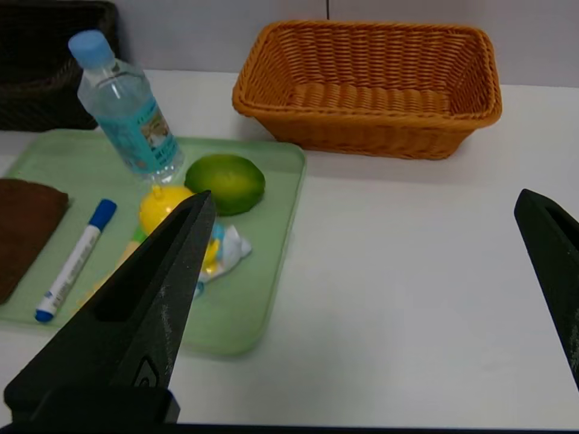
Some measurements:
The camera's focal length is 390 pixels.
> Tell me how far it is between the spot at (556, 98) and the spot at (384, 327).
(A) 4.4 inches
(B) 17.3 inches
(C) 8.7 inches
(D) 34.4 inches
B
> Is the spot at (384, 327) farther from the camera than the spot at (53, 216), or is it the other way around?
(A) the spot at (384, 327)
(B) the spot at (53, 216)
B
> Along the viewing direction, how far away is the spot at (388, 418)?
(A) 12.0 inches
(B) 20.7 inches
A
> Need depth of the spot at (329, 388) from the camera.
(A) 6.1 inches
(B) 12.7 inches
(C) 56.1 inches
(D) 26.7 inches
B
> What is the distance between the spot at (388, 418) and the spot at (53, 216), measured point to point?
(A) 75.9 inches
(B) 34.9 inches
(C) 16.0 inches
C
